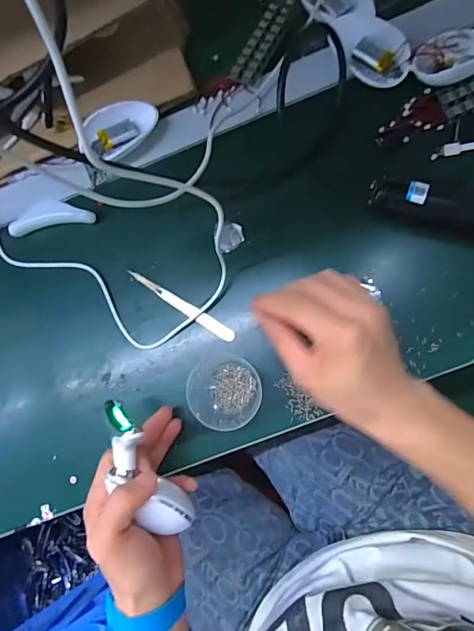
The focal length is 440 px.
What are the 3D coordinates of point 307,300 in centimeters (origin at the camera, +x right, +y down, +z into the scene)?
(5.0, -1.1, 31.4)

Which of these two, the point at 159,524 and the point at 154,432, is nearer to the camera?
the point at 159,524

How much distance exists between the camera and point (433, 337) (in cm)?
40.3

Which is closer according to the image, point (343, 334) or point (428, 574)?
point (343, 334)

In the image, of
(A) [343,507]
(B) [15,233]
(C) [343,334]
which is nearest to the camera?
(C) [343,334]

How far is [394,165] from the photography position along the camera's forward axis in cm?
41.9

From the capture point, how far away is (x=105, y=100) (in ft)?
1.548

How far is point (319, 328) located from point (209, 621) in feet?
1.371

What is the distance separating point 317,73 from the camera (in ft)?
1.518

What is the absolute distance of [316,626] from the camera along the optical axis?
0.322m

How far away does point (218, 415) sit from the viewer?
16.33 inches

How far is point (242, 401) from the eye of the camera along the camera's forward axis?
0.406m

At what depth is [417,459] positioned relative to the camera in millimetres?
327

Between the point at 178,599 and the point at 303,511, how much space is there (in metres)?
0.240

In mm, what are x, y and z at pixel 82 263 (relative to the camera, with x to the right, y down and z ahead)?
(-158, -53, 452)

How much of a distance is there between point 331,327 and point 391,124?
23.9 cm

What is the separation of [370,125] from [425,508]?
409 mm

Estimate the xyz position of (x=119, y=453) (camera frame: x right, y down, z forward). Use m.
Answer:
(-0.093, 0.109, 0.348)

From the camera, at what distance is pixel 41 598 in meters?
0.925

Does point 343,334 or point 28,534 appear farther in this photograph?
point 28,534

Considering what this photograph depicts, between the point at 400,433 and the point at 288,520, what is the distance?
32.2 cm

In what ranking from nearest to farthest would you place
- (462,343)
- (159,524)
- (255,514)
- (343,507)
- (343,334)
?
(343,334) → (159,524) → (462,343) → (343,507) → (255,514)

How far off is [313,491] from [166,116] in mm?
457
